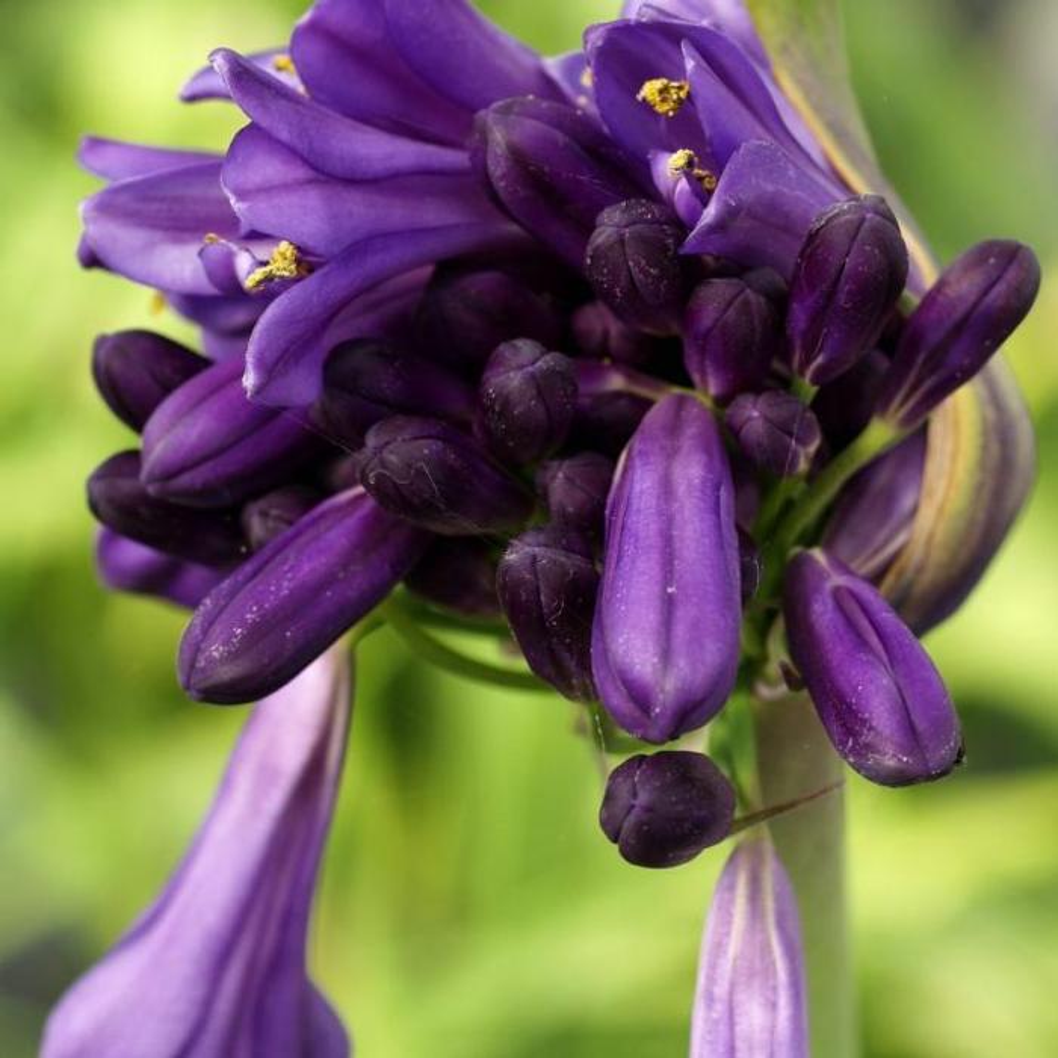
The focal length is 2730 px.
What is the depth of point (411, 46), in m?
0.189
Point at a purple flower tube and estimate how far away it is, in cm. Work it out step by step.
Position in the image: (232, 909)
Opposite edges: (162, 1054), (346, 661)
Apparent size = √((346 − 162)² + (1054 − 661)²) = 434 px
Physical size ≈ 3.3 cm
Distance = focal length × physical size ÷ apparent size = 2730 × 3.3 ÷ 434 = 20.8 cm
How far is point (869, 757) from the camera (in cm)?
17.3
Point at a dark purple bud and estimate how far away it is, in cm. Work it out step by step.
Position in the image: (670, 576)
Opposite edges: (661, 739), (679, 395)
Apparent size = √((679 − 661)² + (739 − 395)²) = 344 px
Physical size ≈ 2.2 cm
Distance = focal length × physical size ÷ apparent size = 2730 × 2.2 ÷ 344 = 17.5 cm
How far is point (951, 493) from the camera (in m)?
0.195
